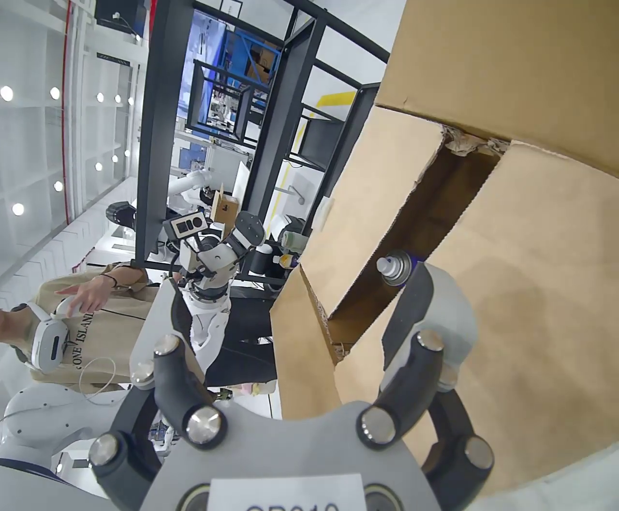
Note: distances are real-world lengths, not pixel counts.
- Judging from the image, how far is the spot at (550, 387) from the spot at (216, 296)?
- About 41.7 cm
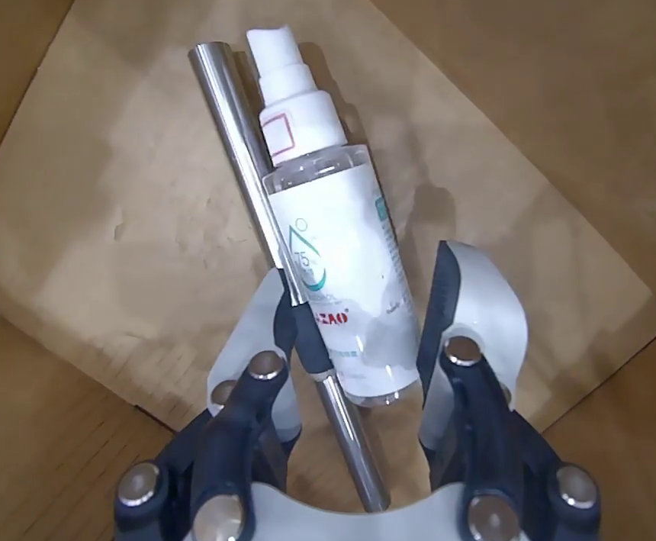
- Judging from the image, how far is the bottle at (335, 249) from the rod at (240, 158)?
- About 5.5 cm
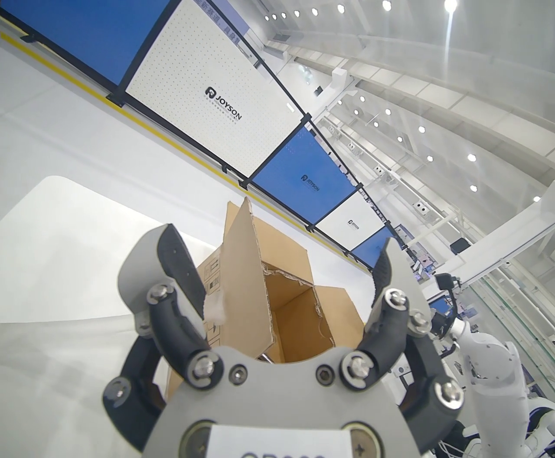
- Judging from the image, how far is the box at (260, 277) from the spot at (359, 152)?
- About 937.5 cm
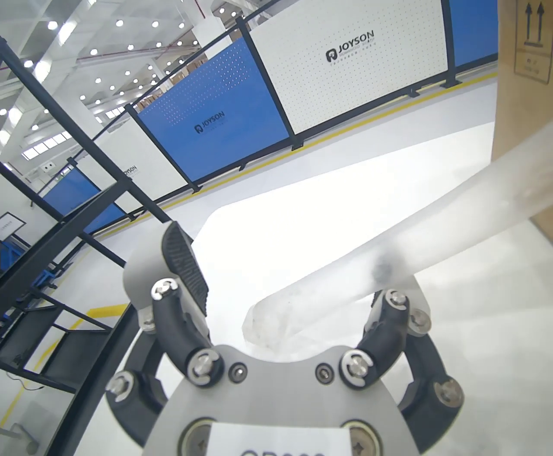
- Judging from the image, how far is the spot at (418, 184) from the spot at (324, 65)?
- About 201.7 cm
